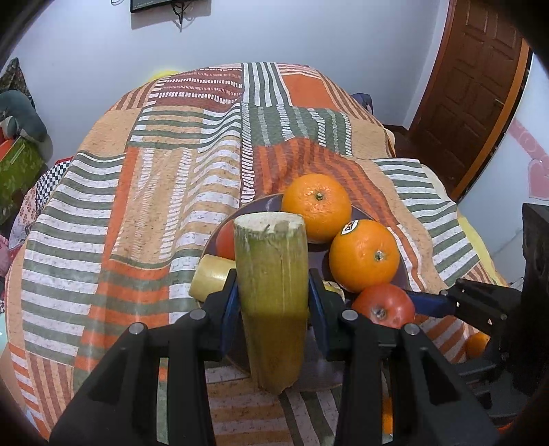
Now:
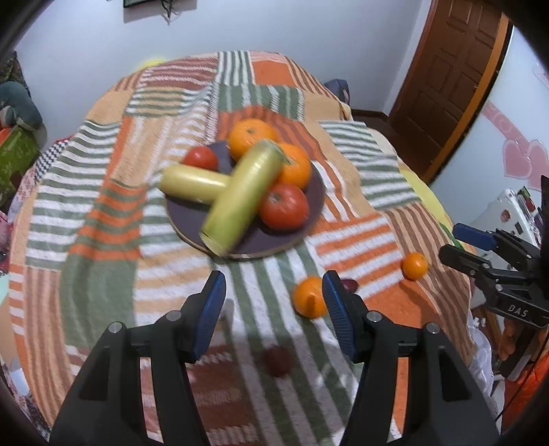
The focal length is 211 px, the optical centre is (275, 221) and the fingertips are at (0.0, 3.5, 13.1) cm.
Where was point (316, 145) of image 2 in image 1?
[383, 199]
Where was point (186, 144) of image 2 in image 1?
[217, 202]
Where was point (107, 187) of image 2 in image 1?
[110, 269]
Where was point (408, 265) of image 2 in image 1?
[472, 345]
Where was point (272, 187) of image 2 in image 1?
[370, 298]
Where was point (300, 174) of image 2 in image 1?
[390, 267]
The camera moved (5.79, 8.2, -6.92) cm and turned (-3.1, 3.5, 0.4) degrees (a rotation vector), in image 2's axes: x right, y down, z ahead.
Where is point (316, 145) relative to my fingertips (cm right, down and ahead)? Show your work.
In image 1: (383, 199)
Lens distortion: too large to triangulate
Depth by eye ≈ 32.1 cm
Right of the camera ≈ 6.8 cm
Down from the camera ≈ -12.3 cm
Offset = (right, down, depth) - fingertips = (6.8, -12.3, 32.1) - (0.0, 3.5, 13.1) = (6.8, -15.8, 19.0) cm
Between the fingers? no
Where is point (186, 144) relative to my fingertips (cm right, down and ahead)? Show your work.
In image 1: (217, 202)
Lens distortion: too large to triangulate
Depth by eye ≈ 27.6 cm
Right of the camera ≈ -12.9 cm
Down from the camera ≈ -11.2 cm
Offset = (right, down, depth) - fingertips = (-12.9, -11.2, 27.6) - (0.0, 3.5, 13.1) = (-12.9, -14.7, 14.5) cm
Between the fingers? no
